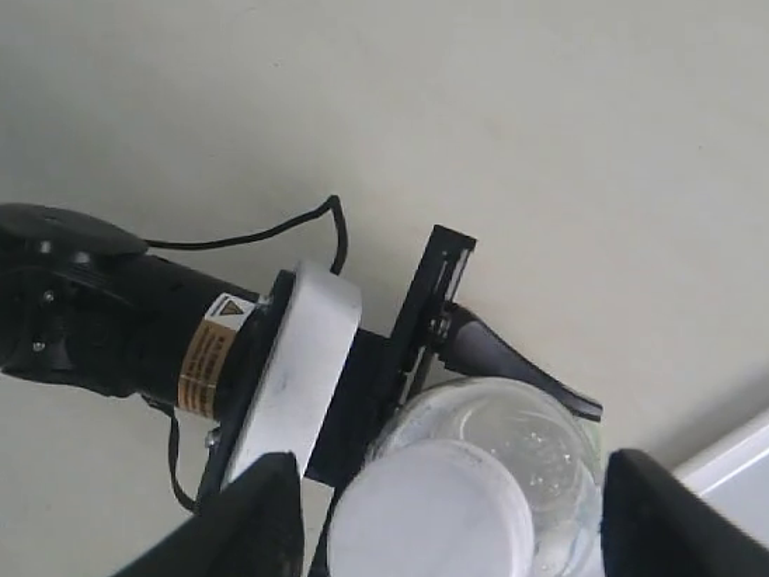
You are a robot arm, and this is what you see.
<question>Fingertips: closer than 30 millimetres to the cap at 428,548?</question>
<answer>Yes</answer>
